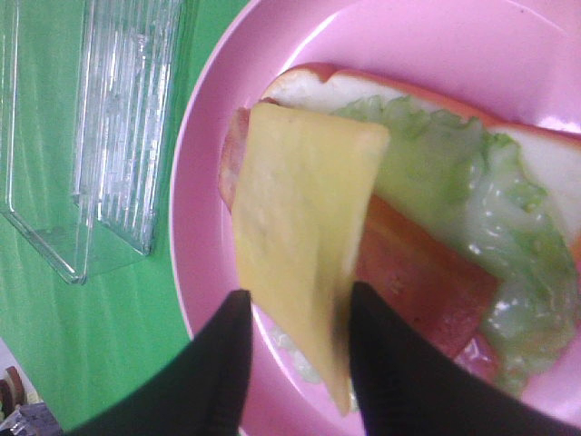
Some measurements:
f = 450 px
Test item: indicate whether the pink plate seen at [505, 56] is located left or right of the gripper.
right
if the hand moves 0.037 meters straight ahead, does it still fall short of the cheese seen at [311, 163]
no
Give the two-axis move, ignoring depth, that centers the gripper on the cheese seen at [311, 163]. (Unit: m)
0.006 meters to the right, 0.036 meters up
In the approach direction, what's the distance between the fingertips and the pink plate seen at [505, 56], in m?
about 0.043 meters
